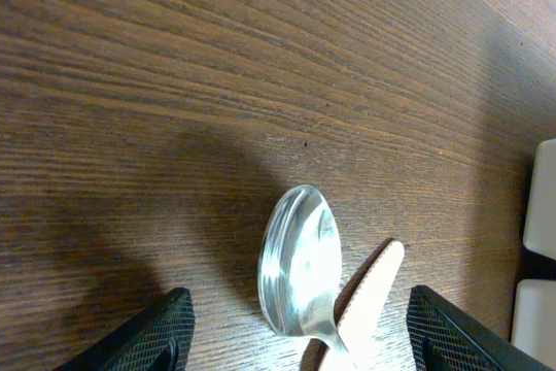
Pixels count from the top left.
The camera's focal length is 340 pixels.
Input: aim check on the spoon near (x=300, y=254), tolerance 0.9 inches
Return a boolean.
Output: True
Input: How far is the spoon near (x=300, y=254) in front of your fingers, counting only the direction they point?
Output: 10 millimeters from the fingertips.
